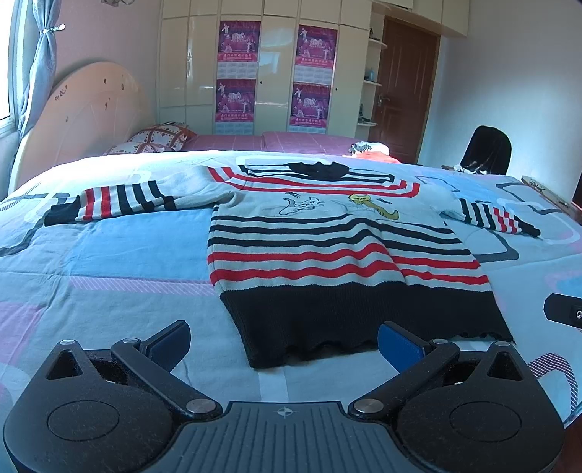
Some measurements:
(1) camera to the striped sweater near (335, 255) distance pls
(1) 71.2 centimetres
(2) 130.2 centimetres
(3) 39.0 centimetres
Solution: 3
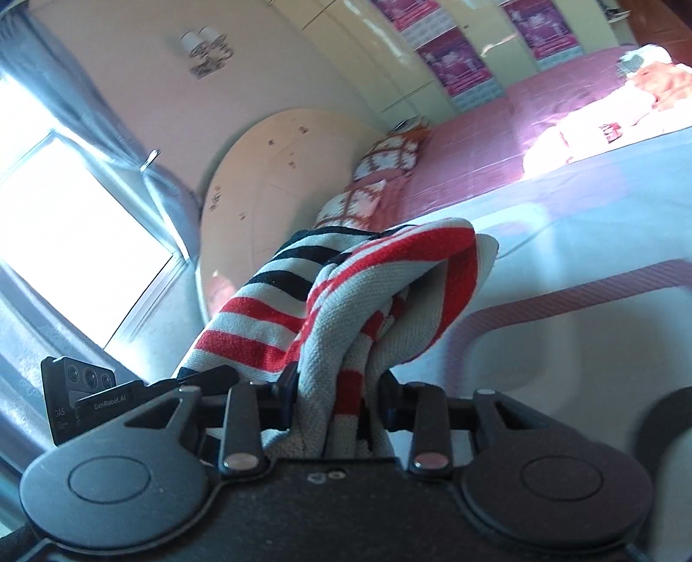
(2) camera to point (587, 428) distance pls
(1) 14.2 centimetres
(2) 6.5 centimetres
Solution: 1
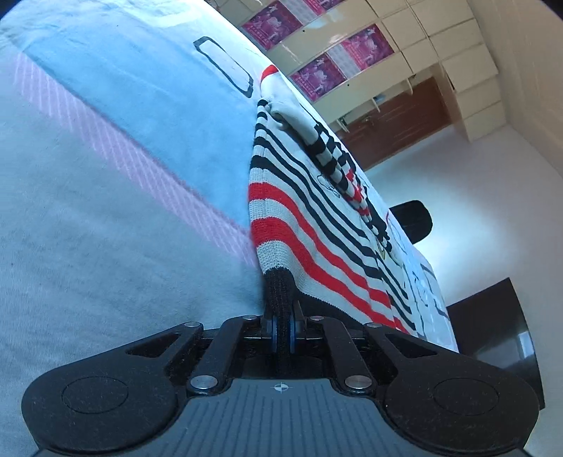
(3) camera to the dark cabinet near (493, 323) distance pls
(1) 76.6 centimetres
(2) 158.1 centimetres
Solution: 2
